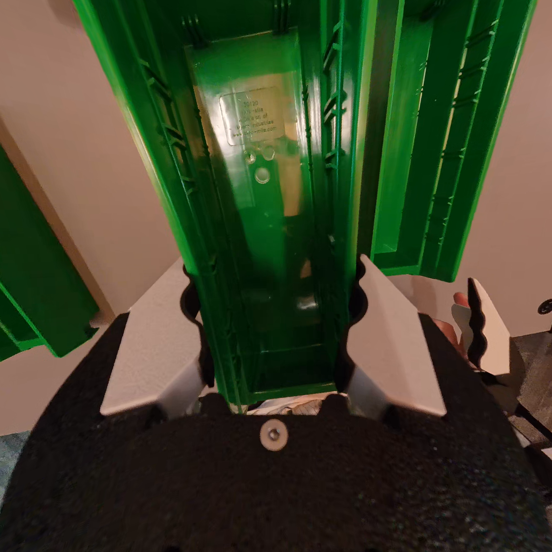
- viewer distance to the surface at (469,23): 21.1 centimeters.
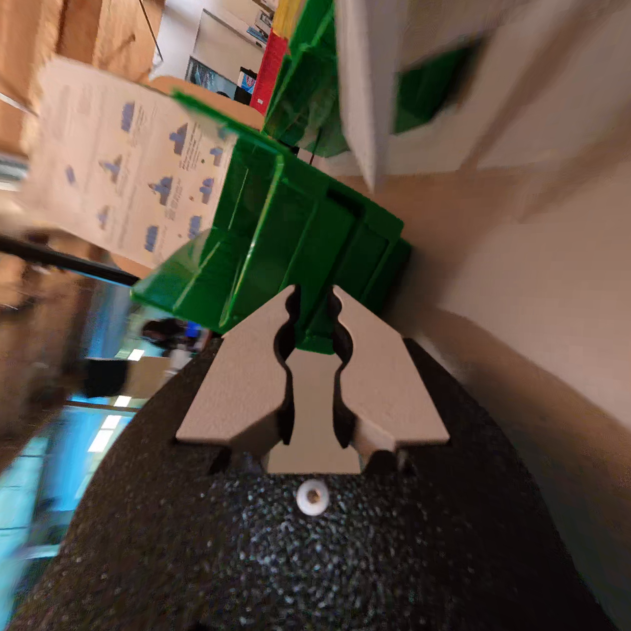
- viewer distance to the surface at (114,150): 46.8 centimeters.
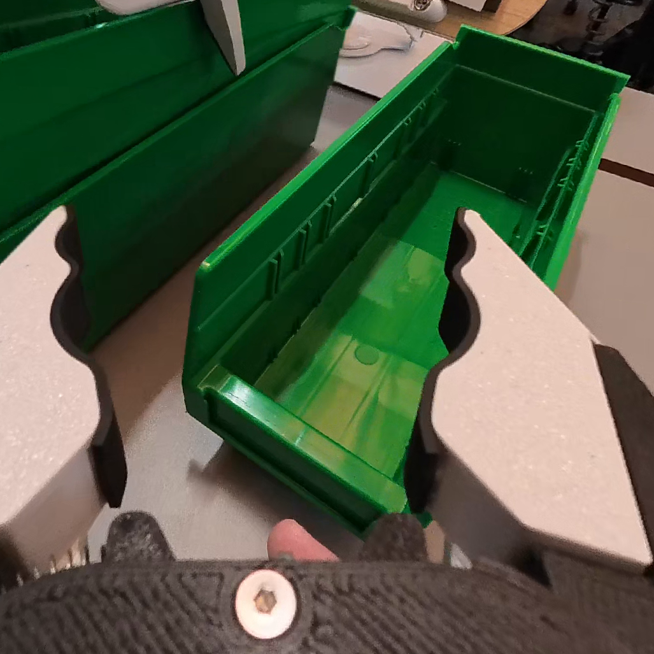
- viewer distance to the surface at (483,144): 37.1 centimeters.
